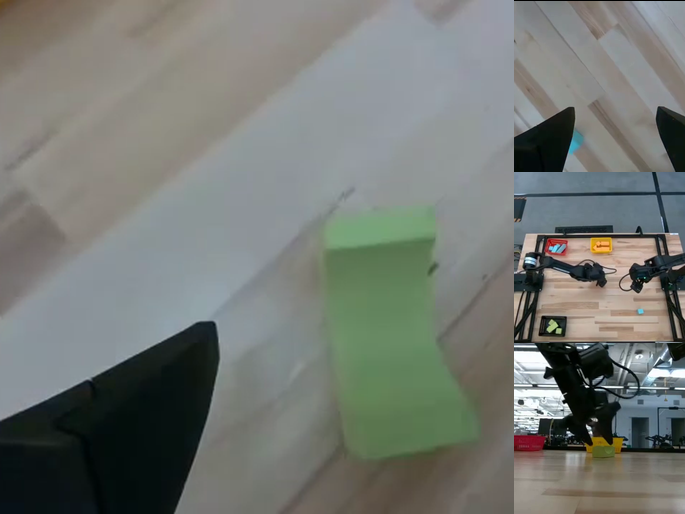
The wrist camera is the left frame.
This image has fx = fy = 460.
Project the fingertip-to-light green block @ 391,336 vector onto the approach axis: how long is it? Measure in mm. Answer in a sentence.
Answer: For the fingertips to be even with the light green block @ 391,336, the arm must advance 17 millimeters.
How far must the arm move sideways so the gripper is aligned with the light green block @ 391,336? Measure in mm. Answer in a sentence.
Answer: In the left-right direction, the light green block @ 391,336 is displaced from the claw by 8 millimeters to the right.
